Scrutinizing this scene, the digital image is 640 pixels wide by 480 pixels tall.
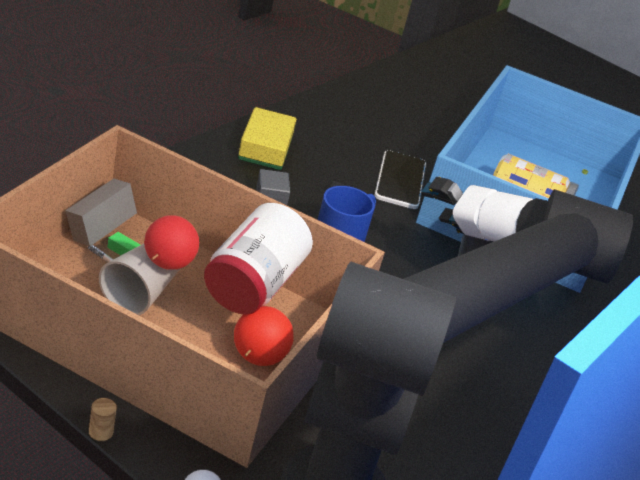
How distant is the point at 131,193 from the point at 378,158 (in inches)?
18.59

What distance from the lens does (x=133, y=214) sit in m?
1.405

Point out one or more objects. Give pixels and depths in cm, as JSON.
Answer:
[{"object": "block", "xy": [274, 185], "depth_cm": 151.6}, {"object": "sponge", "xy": [267, 138], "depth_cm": 161.2}]

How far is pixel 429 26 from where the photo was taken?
113.38 inches

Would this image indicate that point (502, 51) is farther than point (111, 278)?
Yes

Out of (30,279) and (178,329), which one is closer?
(30,279)

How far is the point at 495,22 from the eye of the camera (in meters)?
2.265

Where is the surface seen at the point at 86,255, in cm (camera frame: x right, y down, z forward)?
(-30.0, 2.0, 135.4)

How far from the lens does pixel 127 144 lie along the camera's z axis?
1395 millimetres

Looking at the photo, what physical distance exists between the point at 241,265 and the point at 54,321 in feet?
0.707

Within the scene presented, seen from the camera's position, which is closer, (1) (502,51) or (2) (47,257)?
(2) (47,257)

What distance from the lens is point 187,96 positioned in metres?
3.499

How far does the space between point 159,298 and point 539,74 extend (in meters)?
1.086

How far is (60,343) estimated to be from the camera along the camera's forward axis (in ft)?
3.867

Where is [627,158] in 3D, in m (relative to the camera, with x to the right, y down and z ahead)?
(0.523, -0.139, 1.793)

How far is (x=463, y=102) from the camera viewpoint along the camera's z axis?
76.02 inches

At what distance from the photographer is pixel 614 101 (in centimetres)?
207.2

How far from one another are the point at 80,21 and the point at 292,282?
2.659m
